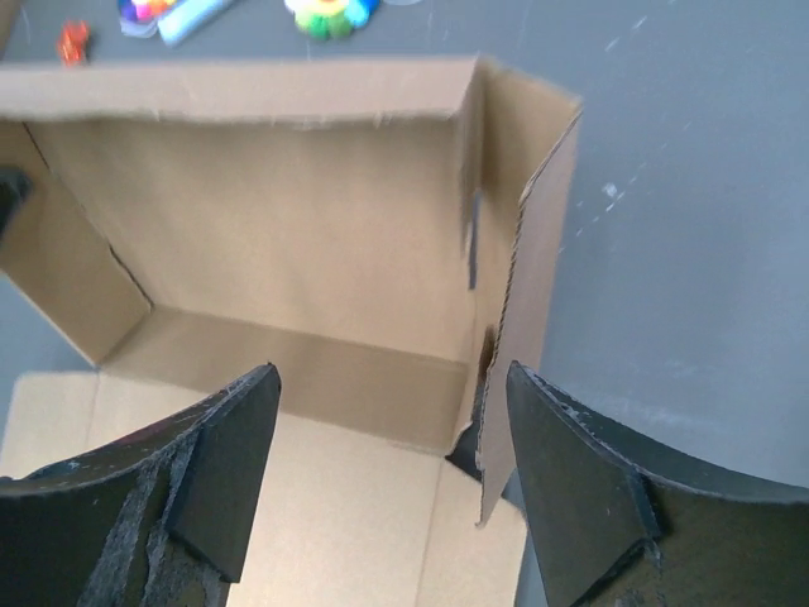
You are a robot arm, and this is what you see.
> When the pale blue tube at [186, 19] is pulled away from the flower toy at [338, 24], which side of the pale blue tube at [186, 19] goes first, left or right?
left
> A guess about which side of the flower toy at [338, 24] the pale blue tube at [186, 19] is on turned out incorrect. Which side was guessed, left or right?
right
